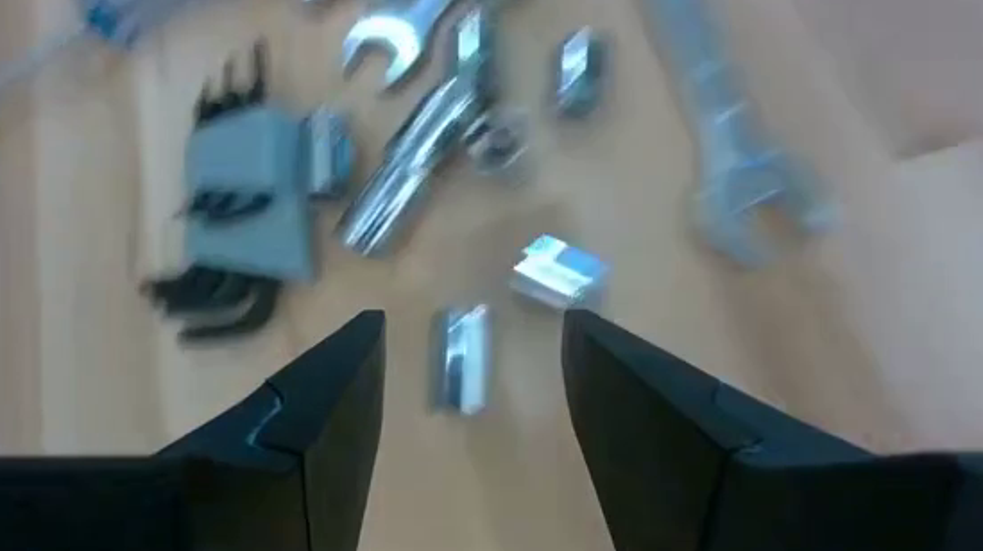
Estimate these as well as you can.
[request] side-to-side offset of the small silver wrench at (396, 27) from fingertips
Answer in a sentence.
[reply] Taken left-right from the claw, the small silver wrench at (396, 27) is located 2.5 centimetres to the left.
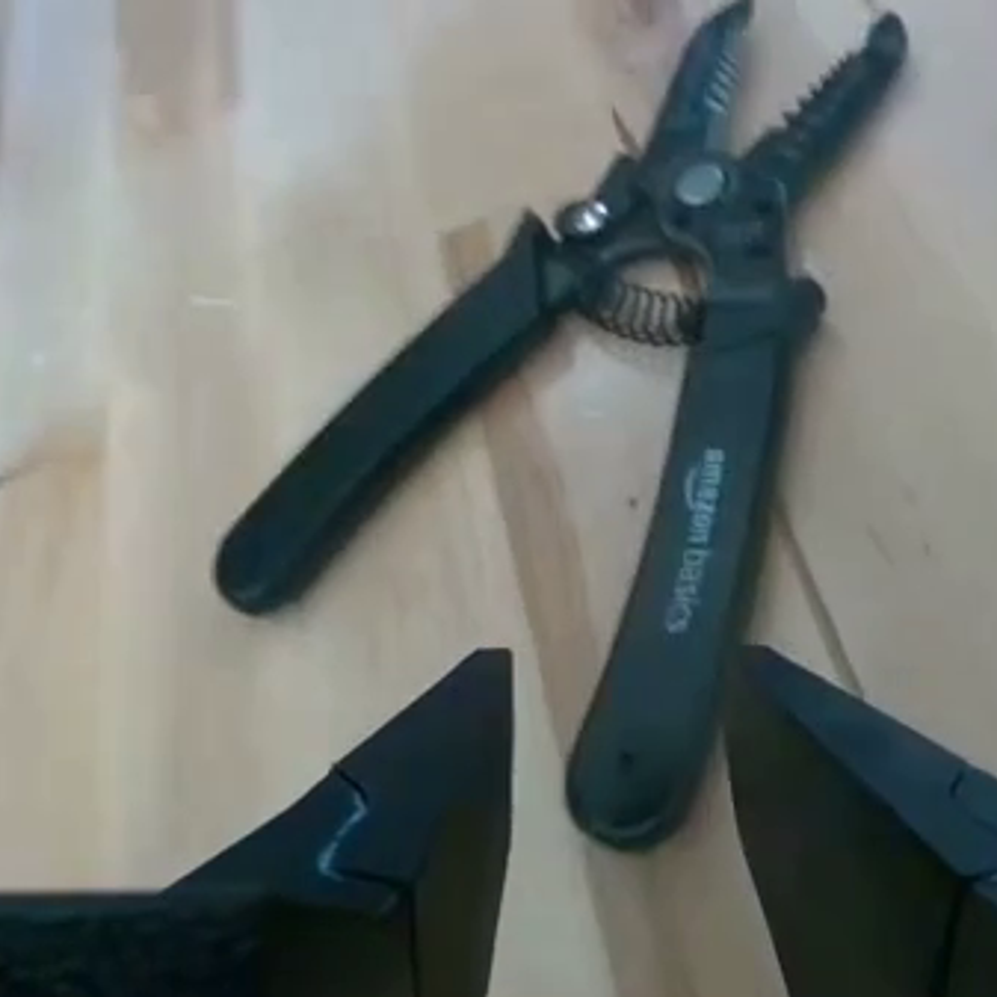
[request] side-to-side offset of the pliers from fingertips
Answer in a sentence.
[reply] Taken left-right from the claw, the pliers is located 1.4 centimetres to the right.
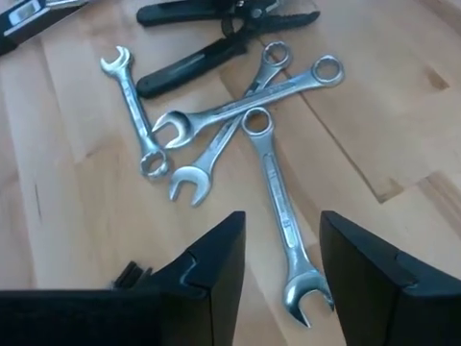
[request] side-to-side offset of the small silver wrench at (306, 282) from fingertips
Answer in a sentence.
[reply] Taken left-right from the claw, the small silver wrench at (306, 282) is located 1.4 centimetres to the right.
